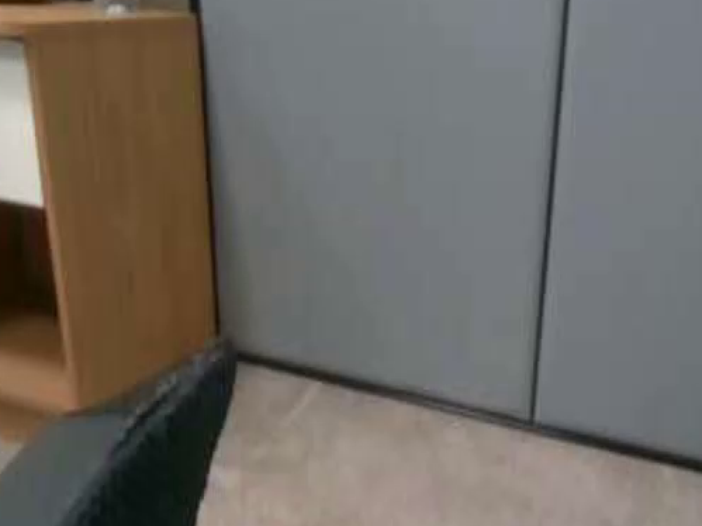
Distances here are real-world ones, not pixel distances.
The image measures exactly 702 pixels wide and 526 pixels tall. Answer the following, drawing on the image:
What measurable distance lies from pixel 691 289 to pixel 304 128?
0.594m

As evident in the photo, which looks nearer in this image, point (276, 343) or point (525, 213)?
point (525, 213)

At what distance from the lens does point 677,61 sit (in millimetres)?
809

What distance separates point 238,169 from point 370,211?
232mm

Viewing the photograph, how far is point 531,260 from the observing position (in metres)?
0.959

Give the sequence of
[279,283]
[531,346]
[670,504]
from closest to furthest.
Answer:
[670,504]
[531,346]
[279,283]

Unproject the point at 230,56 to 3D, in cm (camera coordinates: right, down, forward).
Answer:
(-17.7, -23.3, 111.7)

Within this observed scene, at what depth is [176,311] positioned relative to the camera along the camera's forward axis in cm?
114.2

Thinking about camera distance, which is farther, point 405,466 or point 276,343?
point 276,343

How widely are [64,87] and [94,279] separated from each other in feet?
0.611

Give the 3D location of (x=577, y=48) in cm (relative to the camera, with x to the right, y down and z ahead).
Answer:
(29.1, -20.9, 86.6)

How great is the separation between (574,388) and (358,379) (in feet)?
1.171

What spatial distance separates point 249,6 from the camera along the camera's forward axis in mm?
1083

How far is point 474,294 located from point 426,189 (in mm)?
137

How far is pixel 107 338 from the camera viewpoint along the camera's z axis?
3.297 feet

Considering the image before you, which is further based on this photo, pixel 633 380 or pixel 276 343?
pixel 276 343

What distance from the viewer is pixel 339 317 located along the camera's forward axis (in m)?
1.133

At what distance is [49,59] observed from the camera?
0.884 m

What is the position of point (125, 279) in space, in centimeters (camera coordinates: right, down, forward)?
(-30.8, 2.0, 103.1)

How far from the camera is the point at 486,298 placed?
1006 mm

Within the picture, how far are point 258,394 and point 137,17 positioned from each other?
1.412 feet

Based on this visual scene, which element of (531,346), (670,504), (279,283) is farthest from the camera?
(279,283)

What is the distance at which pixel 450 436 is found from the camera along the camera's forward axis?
0.984 m
